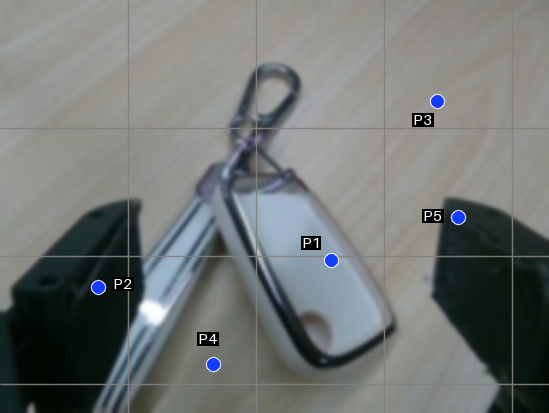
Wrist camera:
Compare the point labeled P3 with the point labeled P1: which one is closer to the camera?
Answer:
the point labeled P1
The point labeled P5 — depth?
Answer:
about 0.091 m
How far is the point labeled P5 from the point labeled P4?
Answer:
about 0.091 m
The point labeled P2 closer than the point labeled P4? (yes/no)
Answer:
yes
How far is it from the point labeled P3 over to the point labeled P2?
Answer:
about 0.167 m
